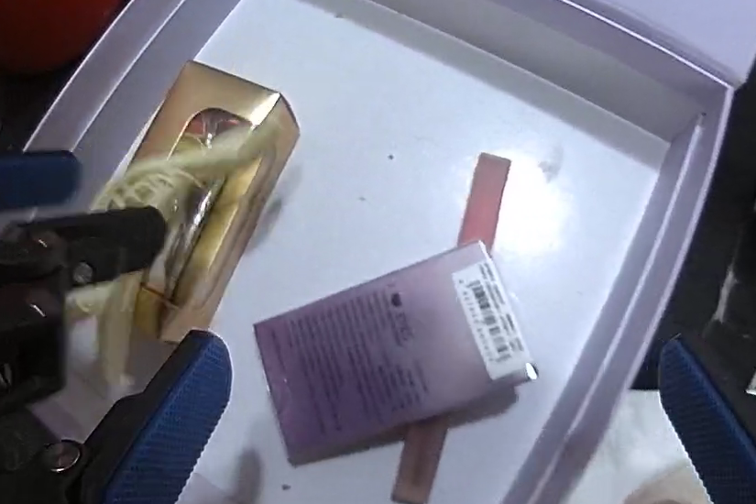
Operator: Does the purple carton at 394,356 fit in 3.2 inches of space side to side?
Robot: Yes
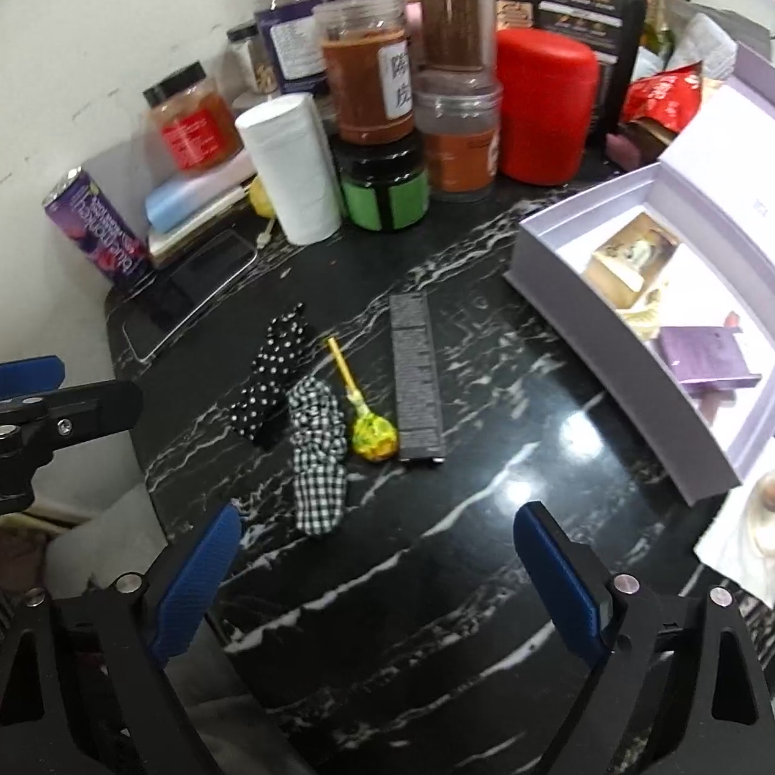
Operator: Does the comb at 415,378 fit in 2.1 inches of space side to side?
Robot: Yes
